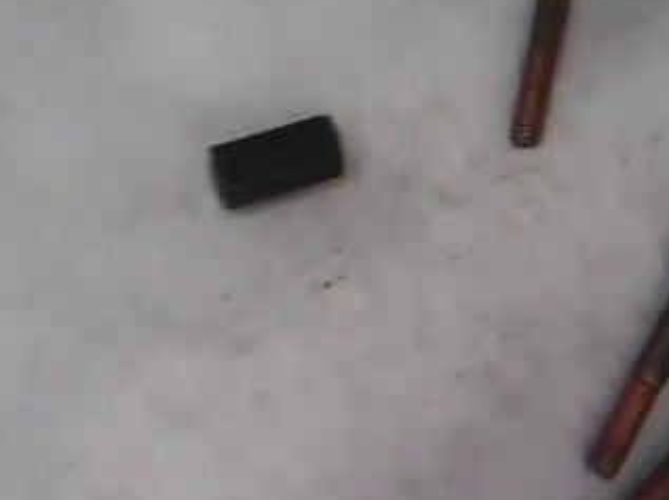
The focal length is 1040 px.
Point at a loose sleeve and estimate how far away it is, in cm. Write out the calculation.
Location: (273, 161)
Edges: (212, 182), (341, 144)
Apparent span = sqrt((341 - 212)**2 + (182 - 144)**2) = 134 px
True span ~ 3.6 cm
Distance = focal length * true span / apparent span = 1040 * 3.6 / 134 = 27.9 cm
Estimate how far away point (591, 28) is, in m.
0.30
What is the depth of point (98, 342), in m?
0.27
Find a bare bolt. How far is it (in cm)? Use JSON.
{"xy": [547, 22], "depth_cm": 29.6}
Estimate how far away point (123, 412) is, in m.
0.27
